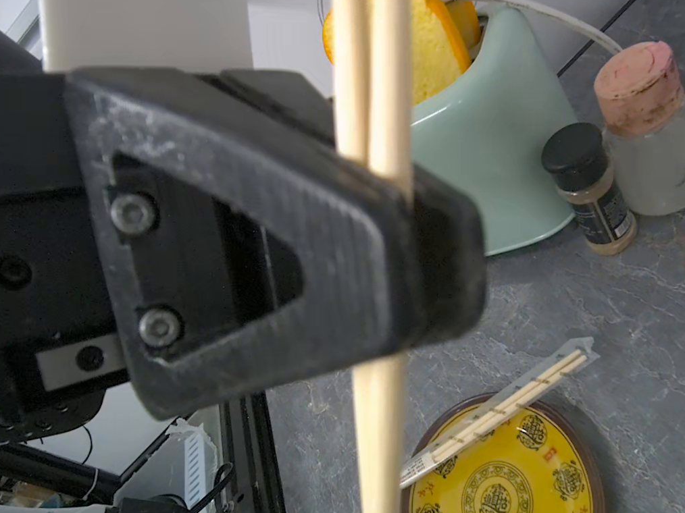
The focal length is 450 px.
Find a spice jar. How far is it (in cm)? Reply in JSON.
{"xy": [575, 159], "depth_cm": 30.8}
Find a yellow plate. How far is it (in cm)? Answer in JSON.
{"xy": [508, 508], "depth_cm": 31.9}
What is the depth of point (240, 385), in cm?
7.3
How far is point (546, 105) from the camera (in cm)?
34.6
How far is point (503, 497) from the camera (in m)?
0.325
